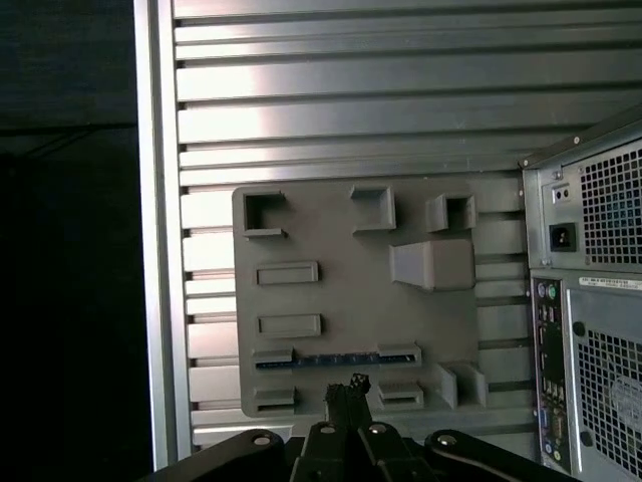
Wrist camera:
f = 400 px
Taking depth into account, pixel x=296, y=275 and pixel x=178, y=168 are 5.9 in apart.
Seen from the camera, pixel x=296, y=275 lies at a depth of 13.9 in.
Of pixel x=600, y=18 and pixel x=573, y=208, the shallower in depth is pixel x=573, y=208.
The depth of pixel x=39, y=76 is 47.9 in.
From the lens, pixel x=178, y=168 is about 14.6 in away.
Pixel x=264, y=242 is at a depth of 14.2 in.
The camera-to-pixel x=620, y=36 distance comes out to 14.9 in.
